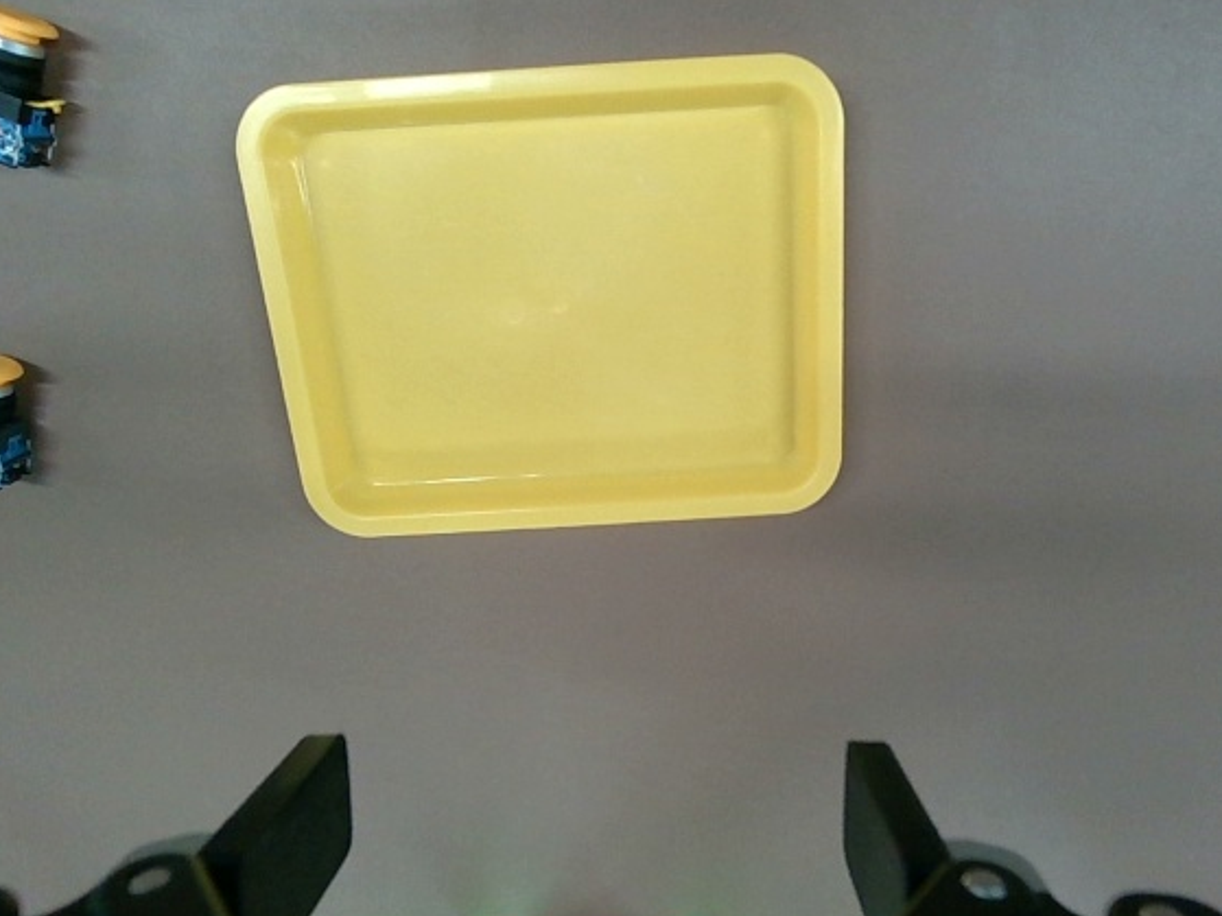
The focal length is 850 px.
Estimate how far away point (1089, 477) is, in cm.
55.2
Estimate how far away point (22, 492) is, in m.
0.56
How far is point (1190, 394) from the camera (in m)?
0.54
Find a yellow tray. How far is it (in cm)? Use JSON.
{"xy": [554, 285], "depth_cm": 51.4}
